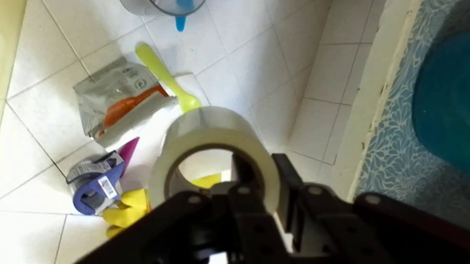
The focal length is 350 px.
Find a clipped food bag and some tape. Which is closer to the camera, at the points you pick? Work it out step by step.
Clipped food bag: at (120, 94), depth ≈ 40.4 cm
Tape: at (210, 127), depth ≈ 15.0 cm
Depths: 15.0 < 40.4
Closer: tape
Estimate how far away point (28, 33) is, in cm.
44.5
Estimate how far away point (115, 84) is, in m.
0.42
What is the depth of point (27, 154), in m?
0.48
